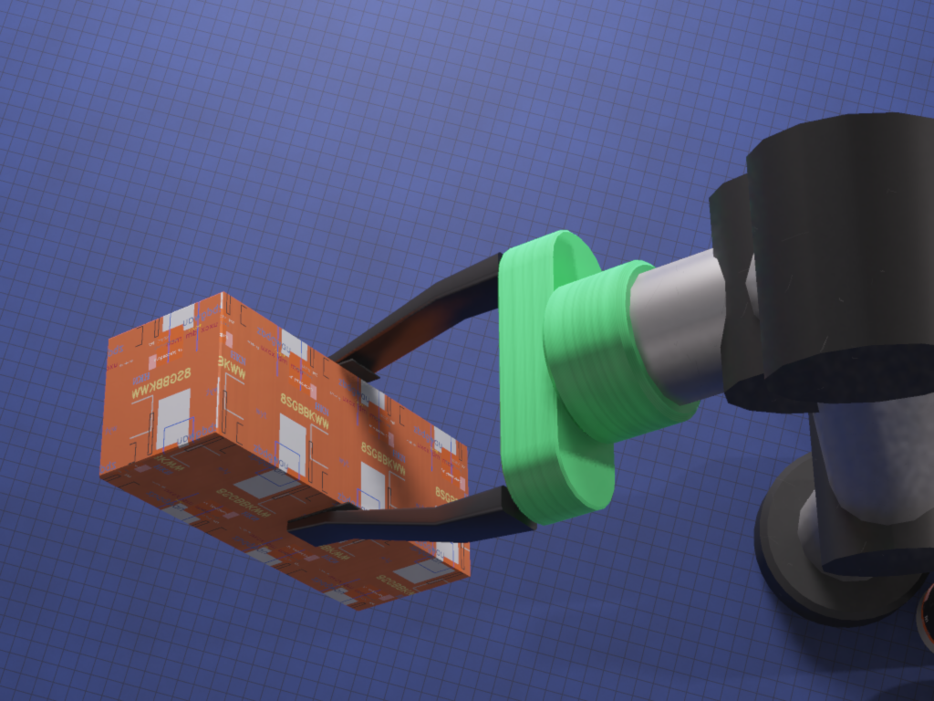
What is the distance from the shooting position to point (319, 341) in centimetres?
134.9

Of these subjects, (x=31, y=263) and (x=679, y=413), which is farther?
(x=31, y=263)

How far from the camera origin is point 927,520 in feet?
3.671

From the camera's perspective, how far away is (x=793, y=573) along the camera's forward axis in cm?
127.4

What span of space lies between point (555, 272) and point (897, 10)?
1.718ft

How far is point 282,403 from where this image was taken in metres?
1.004

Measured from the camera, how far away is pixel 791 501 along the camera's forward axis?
128.6 centimetres

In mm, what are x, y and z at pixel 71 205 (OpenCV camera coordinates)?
(-246, -90, 1373)

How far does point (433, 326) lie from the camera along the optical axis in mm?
1048

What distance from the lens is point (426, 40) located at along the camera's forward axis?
1.405 metres

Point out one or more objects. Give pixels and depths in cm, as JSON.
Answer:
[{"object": "box", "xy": [275, 449], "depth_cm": 98.9}]

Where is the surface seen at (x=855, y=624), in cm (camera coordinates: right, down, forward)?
(22.6, 16.0, 128.7)

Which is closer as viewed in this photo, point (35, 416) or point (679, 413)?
point (679, 413)

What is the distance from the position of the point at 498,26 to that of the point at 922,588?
1.442 ft

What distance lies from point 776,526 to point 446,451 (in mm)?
260

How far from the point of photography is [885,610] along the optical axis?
4.167 ft

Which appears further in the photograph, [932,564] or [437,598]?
[437,598]

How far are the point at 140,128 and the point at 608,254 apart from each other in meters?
0.305
